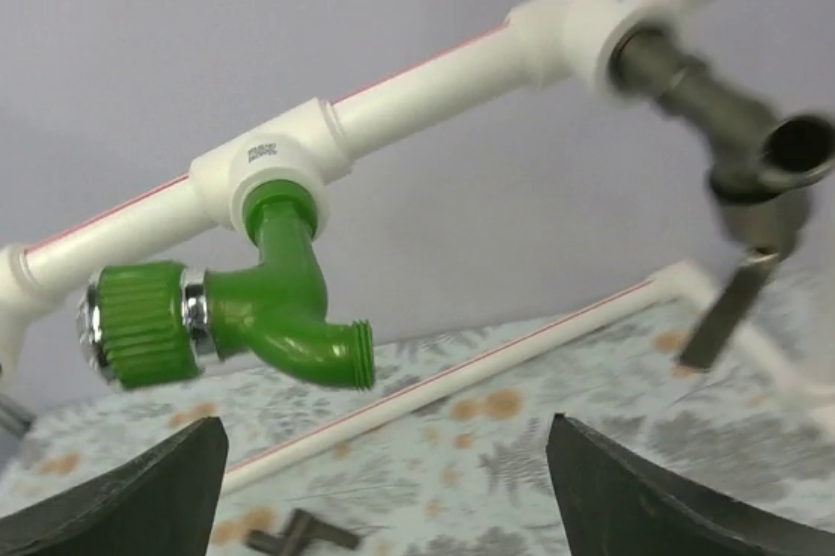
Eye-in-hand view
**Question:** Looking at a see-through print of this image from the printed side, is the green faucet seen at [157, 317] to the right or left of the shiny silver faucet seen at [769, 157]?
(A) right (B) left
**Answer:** B

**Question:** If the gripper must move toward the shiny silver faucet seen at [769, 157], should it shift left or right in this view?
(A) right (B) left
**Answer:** A

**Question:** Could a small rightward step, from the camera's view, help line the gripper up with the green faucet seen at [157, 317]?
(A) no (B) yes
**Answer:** A

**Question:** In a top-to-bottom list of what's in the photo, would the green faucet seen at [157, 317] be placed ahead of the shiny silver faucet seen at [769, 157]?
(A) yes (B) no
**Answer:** B

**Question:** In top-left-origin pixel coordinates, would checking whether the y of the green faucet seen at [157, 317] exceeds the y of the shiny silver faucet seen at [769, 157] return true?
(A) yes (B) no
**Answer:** A

